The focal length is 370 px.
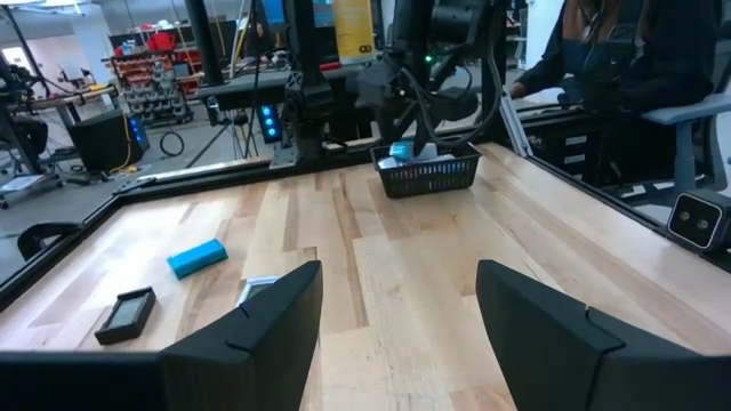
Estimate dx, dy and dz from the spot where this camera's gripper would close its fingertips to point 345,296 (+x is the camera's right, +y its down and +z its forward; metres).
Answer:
(-0.033, 0.067, 0.254)

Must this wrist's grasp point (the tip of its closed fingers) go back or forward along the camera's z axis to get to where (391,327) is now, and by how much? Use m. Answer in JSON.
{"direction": "forward", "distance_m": 0.208}

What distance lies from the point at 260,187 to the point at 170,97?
4097 millimetres

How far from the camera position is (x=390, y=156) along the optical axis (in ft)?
1.801

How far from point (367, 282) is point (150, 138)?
4704 millimetres

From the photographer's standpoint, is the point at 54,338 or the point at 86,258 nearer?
the point at 54,338

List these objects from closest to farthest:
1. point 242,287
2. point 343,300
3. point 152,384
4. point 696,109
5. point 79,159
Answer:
point 152,384, point 343,300, point 242,287, point 696,109, point 79,159

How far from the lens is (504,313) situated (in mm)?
89

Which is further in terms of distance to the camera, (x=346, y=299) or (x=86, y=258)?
(x=86, y=258)

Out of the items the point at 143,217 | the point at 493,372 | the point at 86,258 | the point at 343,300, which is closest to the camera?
the point at 493,372

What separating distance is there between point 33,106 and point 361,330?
4555 mm

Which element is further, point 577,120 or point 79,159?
point 79,159

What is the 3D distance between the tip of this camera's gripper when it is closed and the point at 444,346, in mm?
209

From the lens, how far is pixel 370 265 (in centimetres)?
40.6

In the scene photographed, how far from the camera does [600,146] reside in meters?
0.762

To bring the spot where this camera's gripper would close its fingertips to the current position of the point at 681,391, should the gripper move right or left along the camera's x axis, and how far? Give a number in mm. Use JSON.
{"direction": "right", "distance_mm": 28}

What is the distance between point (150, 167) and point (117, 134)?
0.476m

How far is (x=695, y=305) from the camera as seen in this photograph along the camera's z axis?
29.3 cm

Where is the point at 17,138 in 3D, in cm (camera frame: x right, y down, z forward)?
(-327.2, -65.4, 341.4)

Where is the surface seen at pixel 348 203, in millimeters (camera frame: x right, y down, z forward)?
(-30, -8, 559)

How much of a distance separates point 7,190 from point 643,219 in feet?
15.294

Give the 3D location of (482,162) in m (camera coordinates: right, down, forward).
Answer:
(0.197, -0.080, 0.641)

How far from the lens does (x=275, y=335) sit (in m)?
0.066

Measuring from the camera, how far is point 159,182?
733 mm

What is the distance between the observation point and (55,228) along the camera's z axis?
541mm

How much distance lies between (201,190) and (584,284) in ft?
2.091

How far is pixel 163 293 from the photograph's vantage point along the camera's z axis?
1.336ft
